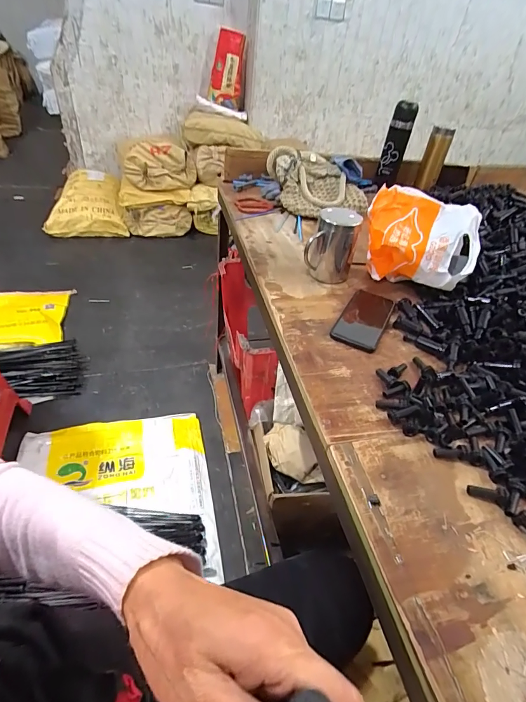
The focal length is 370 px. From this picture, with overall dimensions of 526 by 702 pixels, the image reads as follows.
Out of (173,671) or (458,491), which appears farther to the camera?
(458,491)

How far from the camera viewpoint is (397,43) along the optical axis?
2.149 m

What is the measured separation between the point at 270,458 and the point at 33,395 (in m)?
0.883

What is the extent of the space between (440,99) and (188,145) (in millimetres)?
1546

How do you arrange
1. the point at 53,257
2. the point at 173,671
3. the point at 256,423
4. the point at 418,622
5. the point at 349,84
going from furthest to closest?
1. the point at 349,84
2. the point at 53,257
3. the point at 256,423
4. the point at 418,622
5. the point at 173,671

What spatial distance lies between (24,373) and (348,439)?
128.1cm

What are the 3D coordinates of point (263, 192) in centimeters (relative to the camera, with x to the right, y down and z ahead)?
(0.1, -42.2, 99.3)

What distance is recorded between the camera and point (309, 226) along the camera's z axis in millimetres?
902

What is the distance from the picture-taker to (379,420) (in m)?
0.478

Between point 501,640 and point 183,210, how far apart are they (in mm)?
2221

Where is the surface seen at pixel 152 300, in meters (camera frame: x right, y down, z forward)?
(-0.542, -0.248, 1.835)

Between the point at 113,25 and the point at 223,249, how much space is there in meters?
1.889

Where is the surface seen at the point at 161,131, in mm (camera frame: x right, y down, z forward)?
(-610, -1318, 2248)

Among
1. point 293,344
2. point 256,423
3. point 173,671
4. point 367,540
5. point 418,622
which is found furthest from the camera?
point 256,423

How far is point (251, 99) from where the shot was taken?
217.8cm

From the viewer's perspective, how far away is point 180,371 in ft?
4.873

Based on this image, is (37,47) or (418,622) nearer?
(418,622)

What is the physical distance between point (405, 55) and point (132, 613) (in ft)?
9.350

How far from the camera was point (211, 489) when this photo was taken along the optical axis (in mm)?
1122

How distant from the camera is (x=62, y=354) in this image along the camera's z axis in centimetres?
139.2

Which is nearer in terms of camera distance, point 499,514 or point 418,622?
point 418,622

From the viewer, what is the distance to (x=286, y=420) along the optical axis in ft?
2.825

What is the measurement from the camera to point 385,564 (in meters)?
0.350
